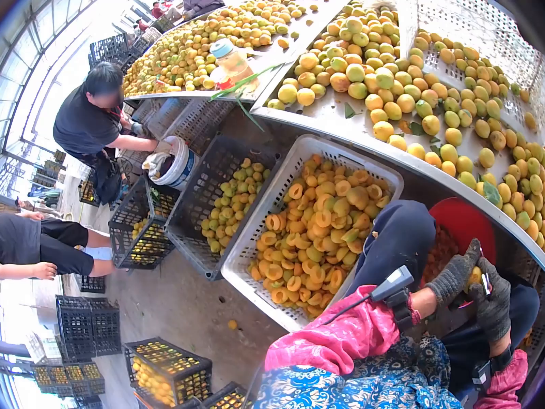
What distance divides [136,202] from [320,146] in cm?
123.2

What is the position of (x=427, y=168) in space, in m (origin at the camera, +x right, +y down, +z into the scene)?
(0.291, -0.072, 0.313)

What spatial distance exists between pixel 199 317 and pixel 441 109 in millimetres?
1280

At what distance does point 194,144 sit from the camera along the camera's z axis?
1195mm

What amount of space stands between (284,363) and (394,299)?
174mm

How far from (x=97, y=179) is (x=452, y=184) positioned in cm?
152.8

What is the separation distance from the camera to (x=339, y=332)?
0.807 ft

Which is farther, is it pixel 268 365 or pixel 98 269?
pixel 98 269

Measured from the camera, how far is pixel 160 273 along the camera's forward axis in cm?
111.0

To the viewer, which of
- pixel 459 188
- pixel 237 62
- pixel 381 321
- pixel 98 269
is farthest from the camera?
pixel 98 269

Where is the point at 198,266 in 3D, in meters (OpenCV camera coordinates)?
(-0.250, 0.209, 0.658)

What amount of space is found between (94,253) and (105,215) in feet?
2.494

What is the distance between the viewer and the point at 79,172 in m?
1.581

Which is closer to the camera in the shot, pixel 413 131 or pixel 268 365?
pixel 268 365

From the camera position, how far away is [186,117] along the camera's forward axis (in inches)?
41.25

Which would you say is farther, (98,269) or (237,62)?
(98,269)

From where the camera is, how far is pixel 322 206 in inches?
23.51

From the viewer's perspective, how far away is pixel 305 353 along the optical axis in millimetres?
218

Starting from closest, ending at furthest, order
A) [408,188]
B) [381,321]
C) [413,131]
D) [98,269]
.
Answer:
1. [381,321]
2. [413,131]
3. [408,188]
4. [98,269]

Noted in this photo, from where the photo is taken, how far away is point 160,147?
0.958 metres

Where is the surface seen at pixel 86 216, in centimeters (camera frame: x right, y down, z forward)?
(-285.6, 13.0, 227.3)

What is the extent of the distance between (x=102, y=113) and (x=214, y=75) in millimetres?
737

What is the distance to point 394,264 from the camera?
27.6cm
